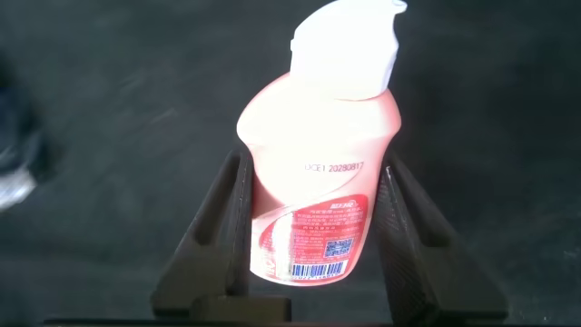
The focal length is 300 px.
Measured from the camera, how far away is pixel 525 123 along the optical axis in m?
0.161

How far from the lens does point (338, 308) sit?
0.275 metres

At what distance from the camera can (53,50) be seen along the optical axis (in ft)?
0.597

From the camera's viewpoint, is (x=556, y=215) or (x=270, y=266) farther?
(x=556, y=215)

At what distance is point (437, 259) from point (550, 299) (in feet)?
0.714

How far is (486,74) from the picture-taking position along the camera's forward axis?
15.0 centimetres

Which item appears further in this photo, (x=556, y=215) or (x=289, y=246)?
(x=556, y=215)

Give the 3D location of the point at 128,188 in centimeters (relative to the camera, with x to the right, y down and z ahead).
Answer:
(-12.9, 1.8, 23.6)

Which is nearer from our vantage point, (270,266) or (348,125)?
(348,125)

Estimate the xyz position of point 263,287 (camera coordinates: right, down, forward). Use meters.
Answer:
(-0.025, 0.123, 0.301)

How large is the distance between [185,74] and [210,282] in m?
0.137

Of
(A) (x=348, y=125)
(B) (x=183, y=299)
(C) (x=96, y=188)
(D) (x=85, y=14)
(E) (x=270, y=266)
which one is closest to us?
(B) (x=183, y=299)

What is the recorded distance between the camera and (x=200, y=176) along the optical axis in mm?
217

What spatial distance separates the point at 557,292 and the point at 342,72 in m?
0.246

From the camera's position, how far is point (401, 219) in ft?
0.323

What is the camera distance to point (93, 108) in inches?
7.90

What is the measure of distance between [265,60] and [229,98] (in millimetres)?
33

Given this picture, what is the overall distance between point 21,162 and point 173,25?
0.162m

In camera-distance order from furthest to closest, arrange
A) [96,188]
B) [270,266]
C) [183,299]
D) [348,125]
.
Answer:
[96,188] > [270,266] > [348,125] > [183,299]

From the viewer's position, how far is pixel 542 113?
6.19 inches

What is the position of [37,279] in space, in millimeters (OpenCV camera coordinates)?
(-289, 130, 336)

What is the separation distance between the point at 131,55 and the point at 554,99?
23.8cm

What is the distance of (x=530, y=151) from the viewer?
0.549 ft
